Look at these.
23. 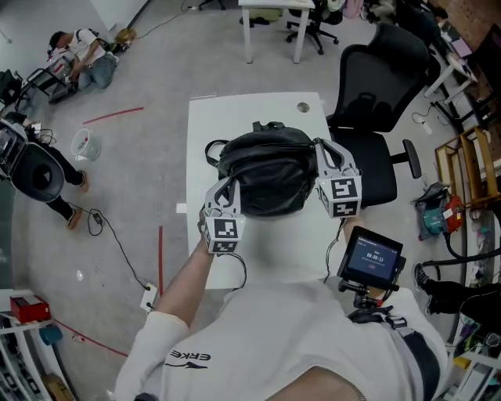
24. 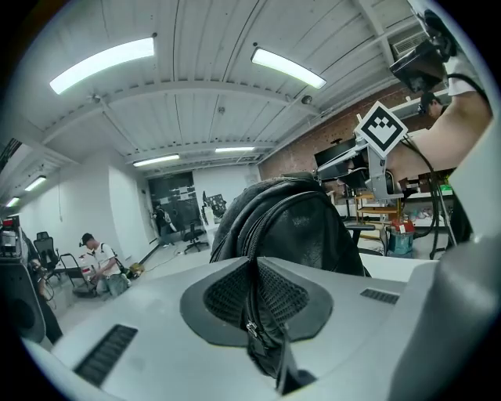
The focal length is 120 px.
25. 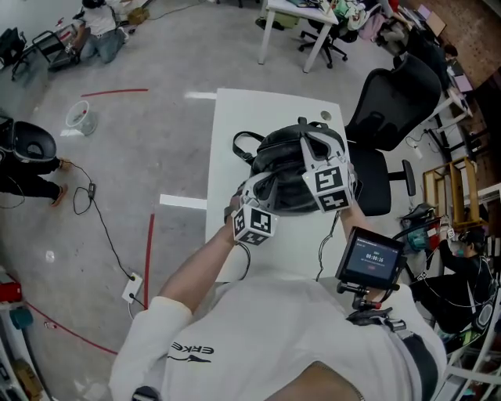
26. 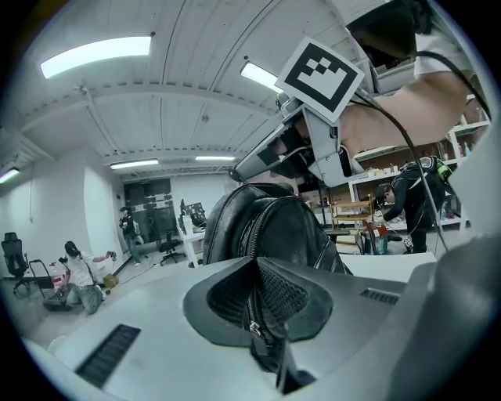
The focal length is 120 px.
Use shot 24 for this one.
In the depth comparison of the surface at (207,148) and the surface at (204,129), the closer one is the surface at (204,129).
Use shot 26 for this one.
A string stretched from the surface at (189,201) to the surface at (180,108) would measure 3.13 m.
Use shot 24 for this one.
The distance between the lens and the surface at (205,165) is 4.16 m.
